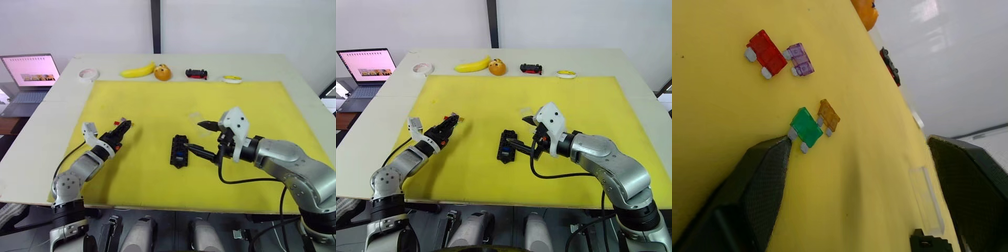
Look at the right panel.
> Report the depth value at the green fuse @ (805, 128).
That's 4.5 inches.
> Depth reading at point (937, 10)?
Maybe 32.8 inches.
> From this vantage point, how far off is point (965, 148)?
Approximately 2.8 inches.
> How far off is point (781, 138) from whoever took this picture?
It's 3.6 inches away.
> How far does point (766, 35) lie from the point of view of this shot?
Point (766, 35) sits about 4.0 inches away.
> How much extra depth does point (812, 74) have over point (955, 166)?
2.6 inches more distance.
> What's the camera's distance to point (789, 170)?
Somewhere near 3.8 inches.
